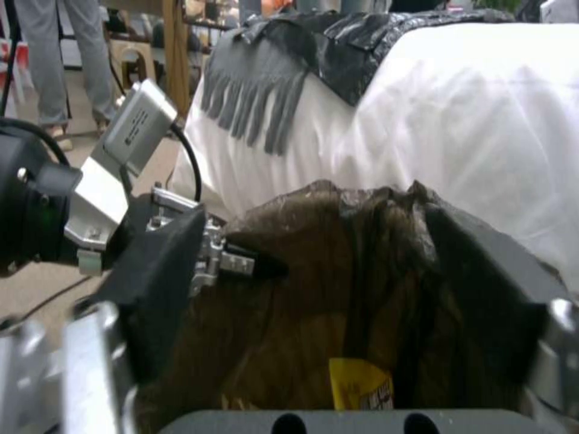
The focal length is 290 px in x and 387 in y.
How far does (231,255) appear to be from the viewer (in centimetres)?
25.0

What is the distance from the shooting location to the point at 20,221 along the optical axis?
7.53 inches

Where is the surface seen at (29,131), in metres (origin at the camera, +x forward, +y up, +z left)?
(0.193, 0.043, 0.174)

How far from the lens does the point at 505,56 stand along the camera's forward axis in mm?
234

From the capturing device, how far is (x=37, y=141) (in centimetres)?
19.6

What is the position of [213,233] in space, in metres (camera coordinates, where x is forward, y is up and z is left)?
(0.235, -0.010, 0.062)

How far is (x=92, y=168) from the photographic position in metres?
0.199

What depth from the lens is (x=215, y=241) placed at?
237 millimetres

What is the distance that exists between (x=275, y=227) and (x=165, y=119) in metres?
0.111

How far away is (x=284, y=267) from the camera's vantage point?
27.3 cm

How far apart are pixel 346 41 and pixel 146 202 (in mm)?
284

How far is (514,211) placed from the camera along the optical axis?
214mm

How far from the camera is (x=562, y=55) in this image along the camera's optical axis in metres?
0.210

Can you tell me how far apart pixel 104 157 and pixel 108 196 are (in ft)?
0.069

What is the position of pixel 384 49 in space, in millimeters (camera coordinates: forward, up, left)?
(333, 144, -108)
